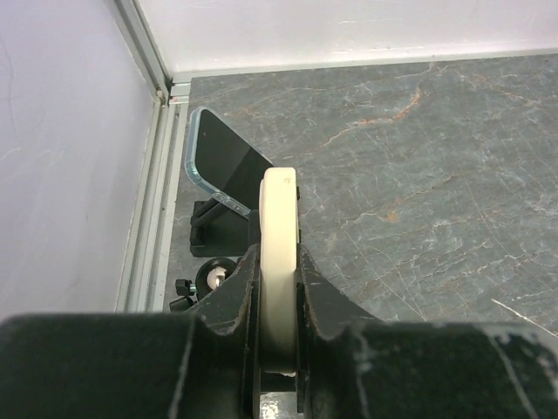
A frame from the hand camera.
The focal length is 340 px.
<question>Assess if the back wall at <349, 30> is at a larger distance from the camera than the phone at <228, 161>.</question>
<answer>yes</answer>
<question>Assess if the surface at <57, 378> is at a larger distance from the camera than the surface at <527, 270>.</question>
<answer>no</answer>
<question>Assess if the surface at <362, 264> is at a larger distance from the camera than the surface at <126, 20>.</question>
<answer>no</answer>
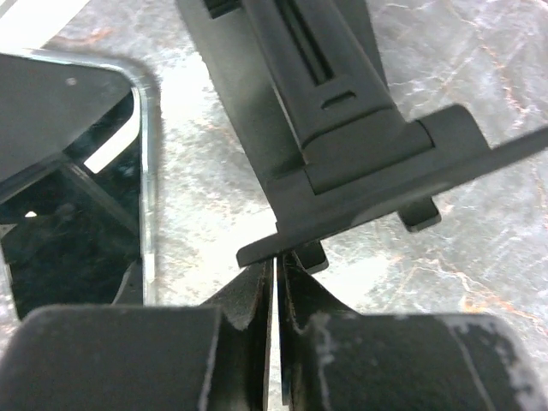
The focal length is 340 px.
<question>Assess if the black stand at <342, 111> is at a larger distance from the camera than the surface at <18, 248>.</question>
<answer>no</answer>
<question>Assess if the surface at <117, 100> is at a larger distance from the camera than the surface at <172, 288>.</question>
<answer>no</answer>
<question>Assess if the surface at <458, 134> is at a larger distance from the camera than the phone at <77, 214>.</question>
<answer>no</answer>
